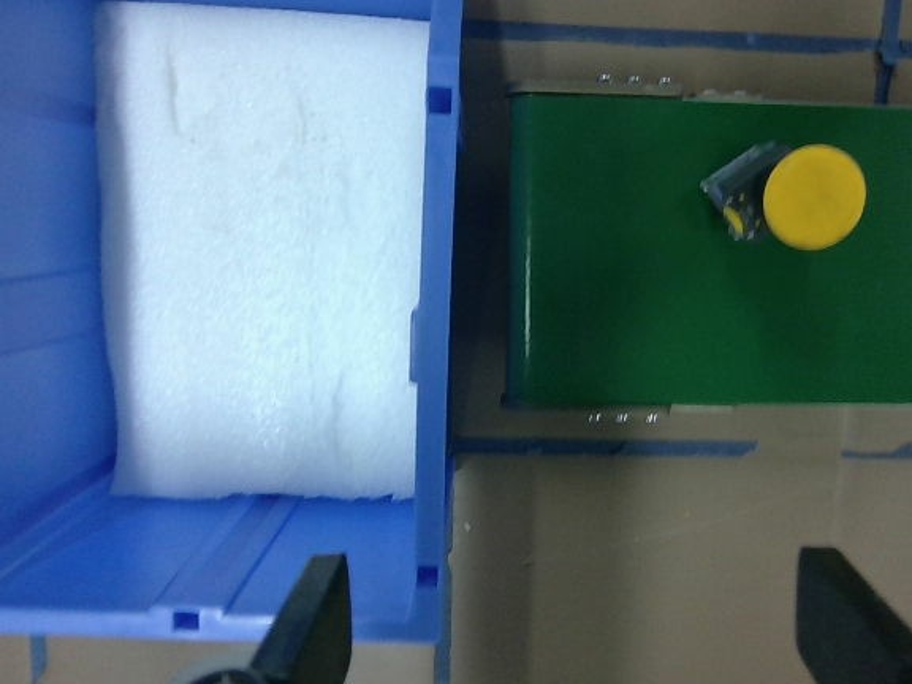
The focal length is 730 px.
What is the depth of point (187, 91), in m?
0.38
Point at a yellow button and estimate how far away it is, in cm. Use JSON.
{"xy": [814, 193], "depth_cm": 31.1}
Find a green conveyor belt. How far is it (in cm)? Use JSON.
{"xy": [642, 307], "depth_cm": 35.3}
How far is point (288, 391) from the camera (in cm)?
39.1
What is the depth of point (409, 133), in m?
0.38
